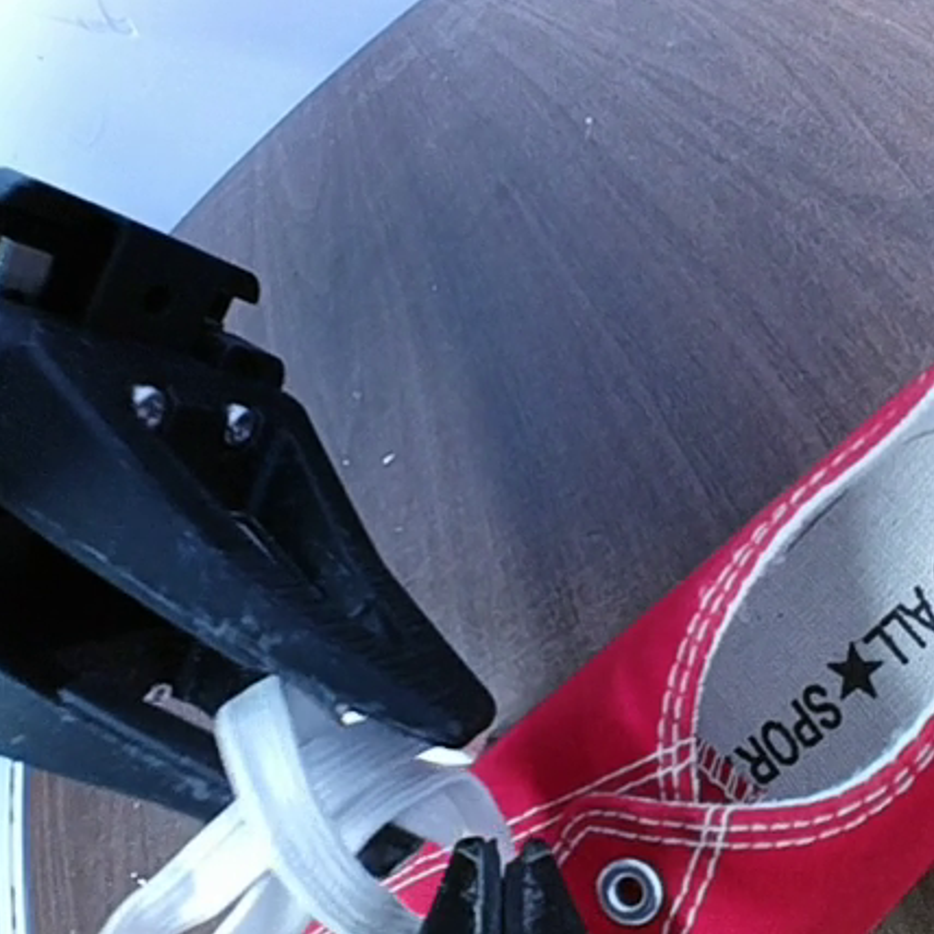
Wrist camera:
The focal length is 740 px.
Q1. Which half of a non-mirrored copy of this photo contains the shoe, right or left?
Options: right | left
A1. right

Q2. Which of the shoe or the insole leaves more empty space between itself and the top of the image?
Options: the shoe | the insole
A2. the shoe

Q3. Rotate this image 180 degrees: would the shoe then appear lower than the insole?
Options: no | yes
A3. no

